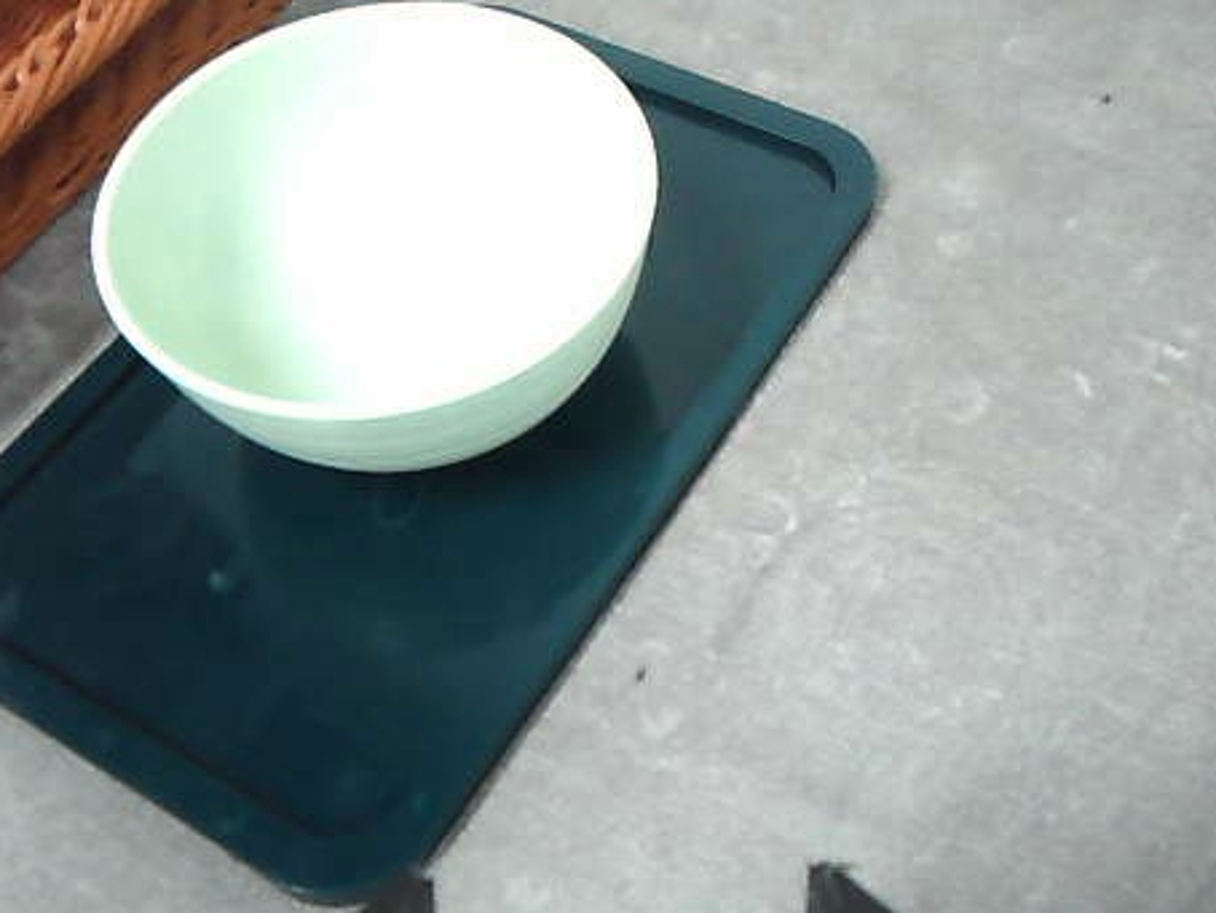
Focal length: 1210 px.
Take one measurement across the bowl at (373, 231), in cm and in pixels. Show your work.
Actual size ≈ 12.9 cm
Edges: (111, 173), (634, 285)
Apparent size = √((634 - 111)² + (285 - 173)²) = 535 px
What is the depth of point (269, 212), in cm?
32.5
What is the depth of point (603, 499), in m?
0.316
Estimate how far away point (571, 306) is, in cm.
32.3
